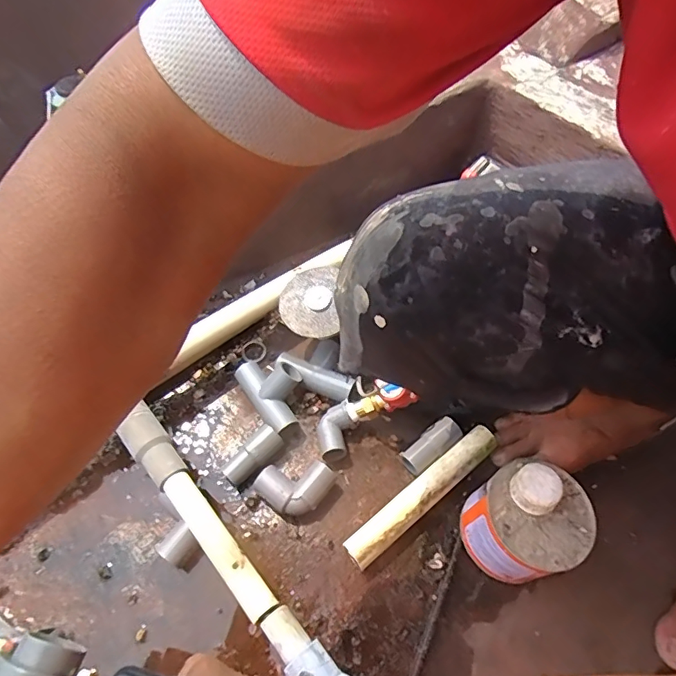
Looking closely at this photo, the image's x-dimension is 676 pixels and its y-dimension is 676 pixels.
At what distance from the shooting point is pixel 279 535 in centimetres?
52.5

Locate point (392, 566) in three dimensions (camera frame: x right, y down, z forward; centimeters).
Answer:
(5.7, 24.0, 51.2)

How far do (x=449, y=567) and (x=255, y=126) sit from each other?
479 mm

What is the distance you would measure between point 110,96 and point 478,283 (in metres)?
0.20

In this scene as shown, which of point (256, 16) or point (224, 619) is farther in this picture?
point (224, 619)

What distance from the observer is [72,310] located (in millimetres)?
169

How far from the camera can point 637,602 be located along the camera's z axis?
492 mm

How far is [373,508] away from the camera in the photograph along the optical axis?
0.54 metres

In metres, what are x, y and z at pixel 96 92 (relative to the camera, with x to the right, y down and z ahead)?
(-0.085, -0.086, 0.172)

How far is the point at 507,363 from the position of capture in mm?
305

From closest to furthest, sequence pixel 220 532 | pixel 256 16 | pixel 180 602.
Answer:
pixel 256 16, pixel 220 532, pixel 180 602

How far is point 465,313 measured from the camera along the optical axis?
28.6 centimetres

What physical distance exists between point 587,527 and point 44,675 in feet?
1.45

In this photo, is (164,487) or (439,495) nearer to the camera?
(164,487)

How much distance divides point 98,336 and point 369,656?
1.419 ft

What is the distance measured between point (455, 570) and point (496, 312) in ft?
1.09

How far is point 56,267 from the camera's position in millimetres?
165

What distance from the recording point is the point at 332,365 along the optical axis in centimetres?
61.0

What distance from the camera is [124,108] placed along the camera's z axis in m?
0.17

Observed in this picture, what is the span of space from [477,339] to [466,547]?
309 mm

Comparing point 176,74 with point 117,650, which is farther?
point 117,650

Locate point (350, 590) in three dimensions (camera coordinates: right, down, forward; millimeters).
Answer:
(13, 259, 499)

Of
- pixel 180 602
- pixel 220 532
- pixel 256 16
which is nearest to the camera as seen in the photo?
pixel 256 16
